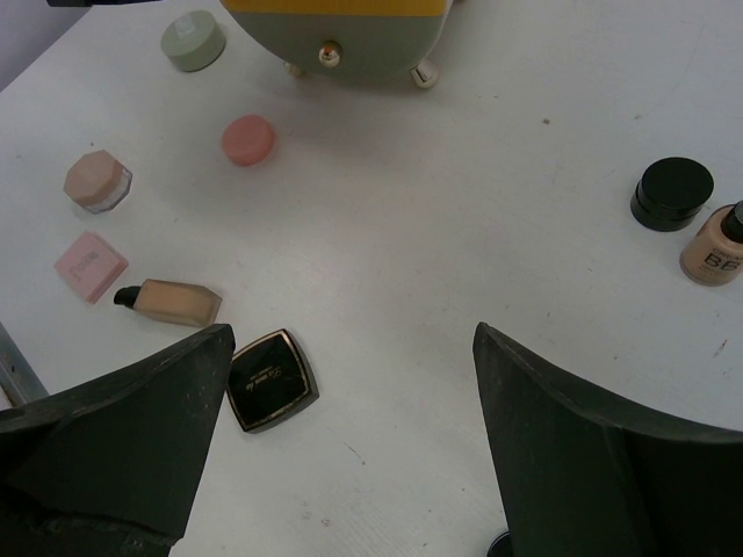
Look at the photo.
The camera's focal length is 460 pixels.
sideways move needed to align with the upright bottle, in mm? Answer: 221 mm to the right
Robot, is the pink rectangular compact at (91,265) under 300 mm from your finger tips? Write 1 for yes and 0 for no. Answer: 0
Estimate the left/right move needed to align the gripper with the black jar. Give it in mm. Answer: 217 mm to the right
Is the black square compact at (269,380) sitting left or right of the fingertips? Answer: Left
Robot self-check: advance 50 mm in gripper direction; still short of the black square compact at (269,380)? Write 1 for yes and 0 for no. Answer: 1
